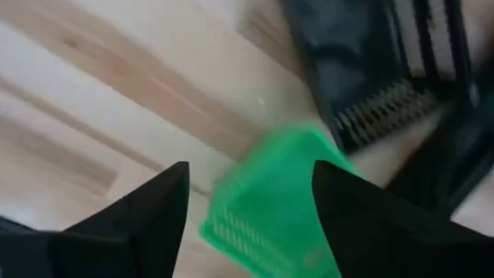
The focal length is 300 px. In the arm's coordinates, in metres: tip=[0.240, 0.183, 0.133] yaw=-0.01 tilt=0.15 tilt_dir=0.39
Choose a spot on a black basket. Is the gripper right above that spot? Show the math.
Black basket: at (372, 6)
Where the gripper would land: (213, 94)
Offset right in the picture: about 0.134 m
Offset up in the picture: about 0.070 m
Picture right, in the arm's axes = (cos(yaw), sin(yaw)) = (cos(-0.01), sin(-0.01)) = (1.000, -0.010)
Picture up, in the arm's axes = (-sin(yaw), cos(yaw)) = (0.010, 1.000)
Move = offset right * picture right + offset up * picture up = 0.134 * (1.000, -0.010) + 0.070 * (0.010, 1.000) = (0.135, 0.069) m
New position = tip + move = (0.240, 0.183) + (0.135, 0.069) = (0.375, 0.252) m
Distance to move = sqrt(0.135^2 + 0.069^2) = 0.152 m
Lined up (within 0.02 m)? 0.152 >= 0.02, so no
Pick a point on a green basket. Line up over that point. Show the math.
Green basket: at (261, 227)
Where the gripper would land: (213, 94)
Offset right in the picture: about 0.045 m
Offset up in the picture: about -0.133 m
Picture right, in the arm's axes = (cos(yaw), sin(yaw)) = (cos(-0.01), sin(-0.01)) = (1.000, -0.010)
Picture up, in the arm's axes = (-sin(yaw), cos(yaw)) = (0.010, 1.000)
Move = offset right * picture right + offset up * picture up = 0.045 * (1.000, -0.010) + (-0.133) * (0.010, 1.000) = (0.044, -0.133) m
New position = tip + move = (0.240, 0.183) + (0.044, -0.133) = (0.284, 0.050) m
Distance to move = sqrt(0.044^2 + (-0.133)^2) = 0.140 m
Lined up to begin with (within 0.02 m)? 0.140 >= 0.02, so no
